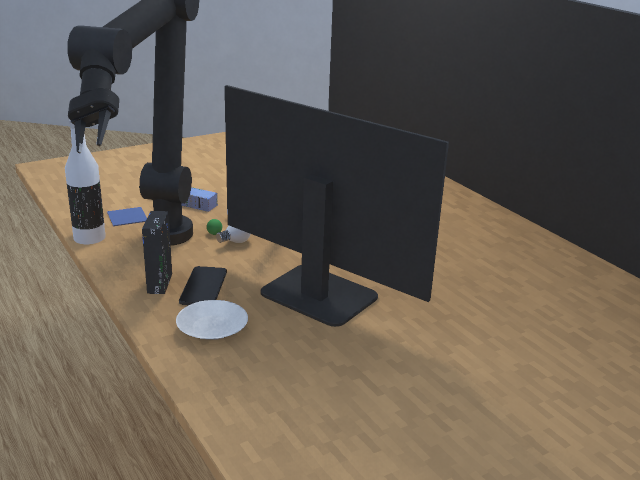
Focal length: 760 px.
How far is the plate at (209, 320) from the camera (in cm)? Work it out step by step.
Real size ≈ 14.2 cm
Edges: (176, 320), (247, 320)
Size in the image = 247 − 176 = 71 px
Distance = focal length × real size / size in the image = 760 × 14.2 / 71 = 152.0 cm
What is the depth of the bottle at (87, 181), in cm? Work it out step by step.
Real size ≈ 7.2 cm
Edges: (67, 183), (99, 180)
Size in the image = √((99 − 67)² + (183 − 180)²) = 32 px
Distance = focal length × real size / size in the image = 760 × 7.2 / 32 = 171.0 cm
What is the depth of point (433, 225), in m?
1.412
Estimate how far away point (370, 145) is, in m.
1.435
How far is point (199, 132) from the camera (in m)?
4.828
